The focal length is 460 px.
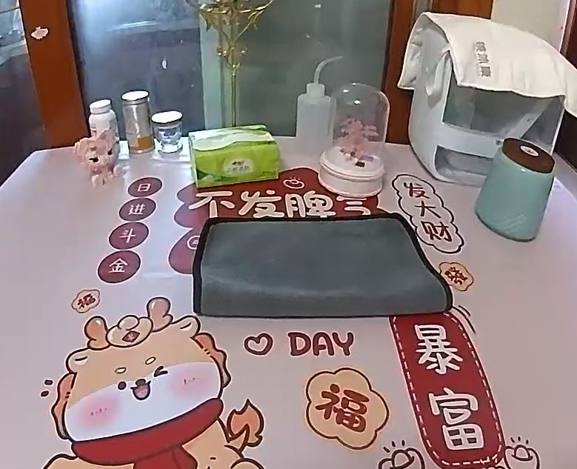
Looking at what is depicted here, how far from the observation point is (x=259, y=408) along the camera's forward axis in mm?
400

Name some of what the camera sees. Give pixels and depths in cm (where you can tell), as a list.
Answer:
- glass dome ornament (354,144)
- green tissue box (235,153): 70.0 cm
- white cloth (492,55): 65.0 cm
- dark hem (321,268): 54.9 cm
- teal canister (517,190): 63.0 cm
- pink figurine (98,159): 71.0 cm

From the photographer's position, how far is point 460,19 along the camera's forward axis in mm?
671

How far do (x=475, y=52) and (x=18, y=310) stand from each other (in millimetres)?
751

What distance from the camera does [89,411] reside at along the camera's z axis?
38.0cm

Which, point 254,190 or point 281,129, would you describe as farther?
point 281,129

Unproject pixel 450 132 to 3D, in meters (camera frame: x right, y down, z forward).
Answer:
(0.270, -0.182, 0.724)

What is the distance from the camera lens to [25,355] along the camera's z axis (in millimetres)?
429

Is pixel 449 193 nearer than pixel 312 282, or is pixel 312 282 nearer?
pixel 312 282

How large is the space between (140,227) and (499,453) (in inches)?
21.08

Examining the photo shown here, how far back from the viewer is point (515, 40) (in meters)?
0.661

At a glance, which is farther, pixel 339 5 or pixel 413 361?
pixel 339 5

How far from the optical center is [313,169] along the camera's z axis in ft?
2.600

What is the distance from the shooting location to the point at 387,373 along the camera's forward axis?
1.458ft

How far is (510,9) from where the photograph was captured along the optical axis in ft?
2.498

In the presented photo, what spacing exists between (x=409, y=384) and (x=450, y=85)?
491 millimetres

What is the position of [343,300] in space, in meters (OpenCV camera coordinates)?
(0.061, 0.072, 0.500)

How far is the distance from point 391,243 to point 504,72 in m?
0.360
